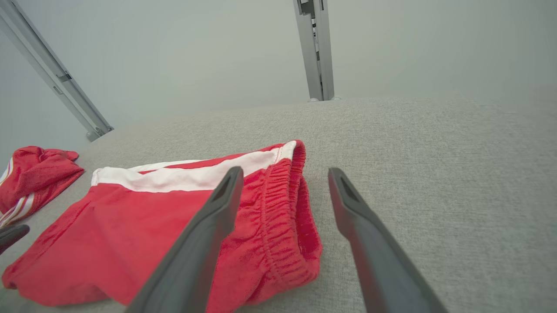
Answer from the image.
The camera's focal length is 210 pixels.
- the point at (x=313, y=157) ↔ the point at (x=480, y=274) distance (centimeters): 15.5
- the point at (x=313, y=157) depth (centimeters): 23.5
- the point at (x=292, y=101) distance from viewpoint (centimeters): 67.4
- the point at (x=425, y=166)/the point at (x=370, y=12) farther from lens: point at (x=370, y=12)
